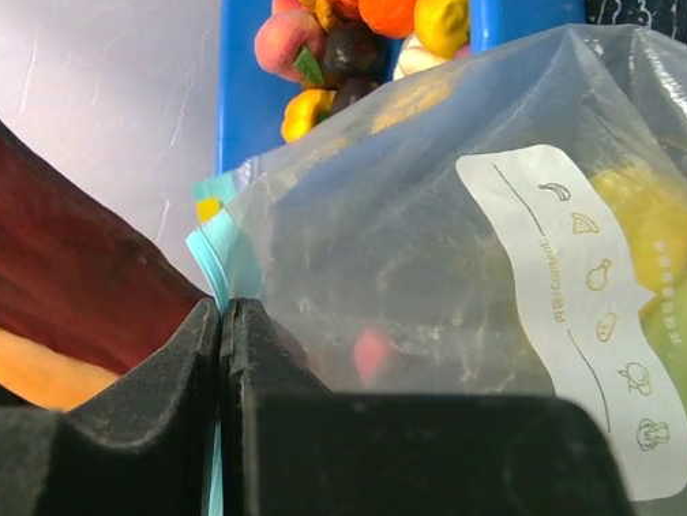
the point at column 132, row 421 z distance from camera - 2.9 inches
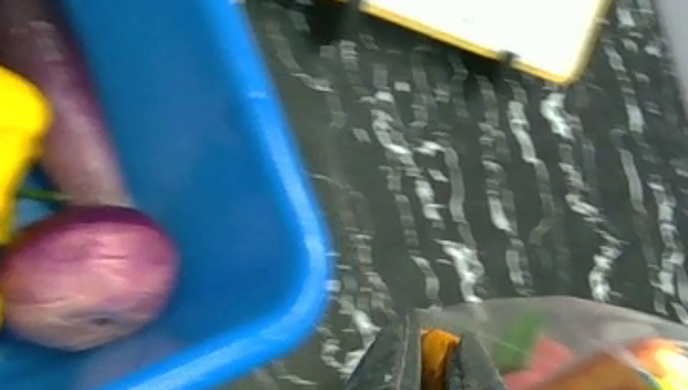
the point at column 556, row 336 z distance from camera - 14.3 inches
